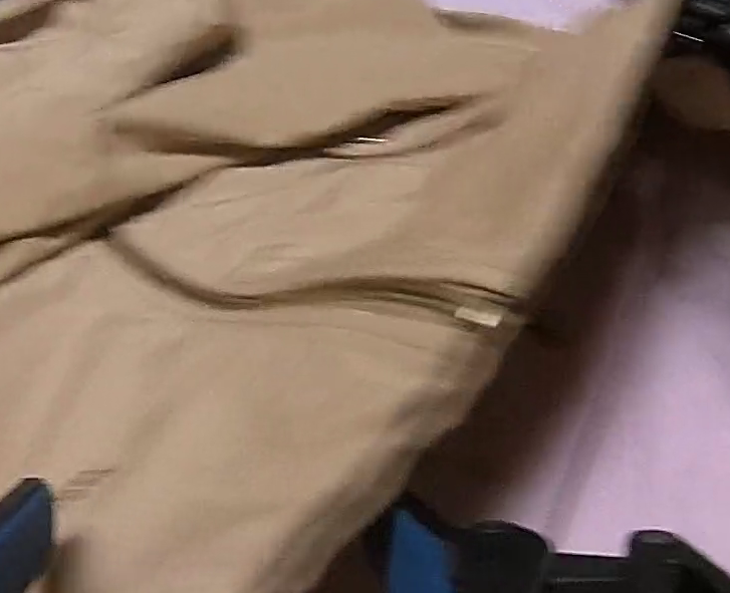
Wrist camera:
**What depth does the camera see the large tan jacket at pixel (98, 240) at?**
~11.3in

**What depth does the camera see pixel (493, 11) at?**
~18.2in

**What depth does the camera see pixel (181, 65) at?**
~14.8in

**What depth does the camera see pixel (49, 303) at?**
~10.1in

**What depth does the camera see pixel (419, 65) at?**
~15.3in

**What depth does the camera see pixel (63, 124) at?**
~12.2in

